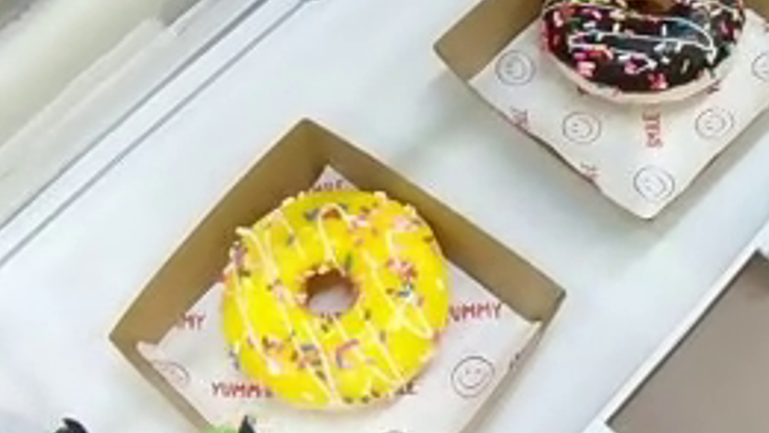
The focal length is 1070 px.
If a scanner moves across this frame right to left, which of the sprinkled donut at (643, 10) or the yellow donut at (349, 357) gets scanned earlier?

the sprinkled donut

Is it untrue that the sprinkled donut at (643, 10) is not left of the yellow donut at (349, 357)?

no

